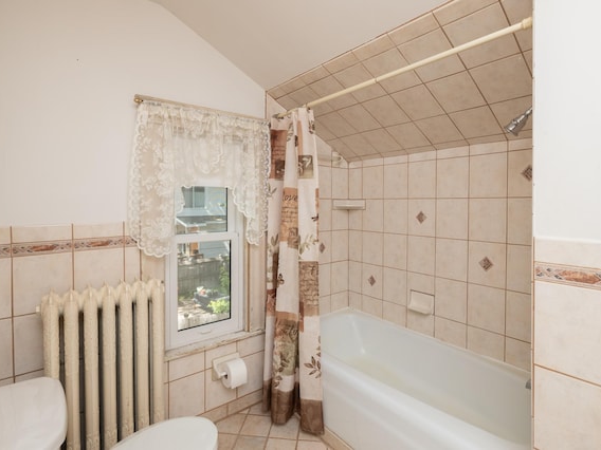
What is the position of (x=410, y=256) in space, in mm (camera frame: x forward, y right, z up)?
(2374, 832, -236)

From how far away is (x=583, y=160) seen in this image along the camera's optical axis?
0.89m

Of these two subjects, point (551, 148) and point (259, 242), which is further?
point (259, 242)

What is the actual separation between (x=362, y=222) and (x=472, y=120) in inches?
47.0

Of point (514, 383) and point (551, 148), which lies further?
point (514, 383)

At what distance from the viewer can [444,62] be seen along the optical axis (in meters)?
1.49

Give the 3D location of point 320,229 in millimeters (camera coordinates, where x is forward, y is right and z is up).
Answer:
(2650, 168, -40)

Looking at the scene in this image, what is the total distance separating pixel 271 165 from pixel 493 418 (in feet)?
6.69

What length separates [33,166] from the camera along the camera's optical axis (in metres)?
1.51

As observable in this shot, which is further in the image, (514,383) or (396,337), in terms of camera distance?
(396,337)

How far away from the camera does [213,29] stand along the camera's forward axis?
1.84m

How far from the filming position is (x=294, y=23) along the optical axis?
1.60 m

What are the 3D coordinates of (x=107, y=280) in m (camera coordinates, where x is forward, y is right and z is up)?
(1.70, -1.00, -0.29)

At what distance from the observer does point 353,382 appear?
1.71 metres

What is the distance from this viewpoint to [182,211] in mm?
1953

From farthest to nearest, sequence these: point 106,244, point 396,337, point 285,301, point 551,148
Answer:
point 396,337 > point 285,301 > point 106,244 > point 551,148

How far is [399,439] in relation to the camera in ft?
4.80

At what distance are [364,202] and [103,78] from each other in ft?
6.30

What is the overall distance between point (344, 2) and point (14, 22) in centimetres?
147

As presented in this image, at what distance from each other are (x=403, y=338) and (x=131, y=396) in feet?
5.89

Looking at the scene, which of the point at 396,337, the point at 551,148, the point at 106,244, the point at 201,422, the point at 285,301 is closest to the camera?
the point at 551,148

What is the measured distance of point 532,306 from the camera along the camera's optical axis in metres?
1.00

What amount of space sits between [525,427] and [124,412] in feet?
6.90
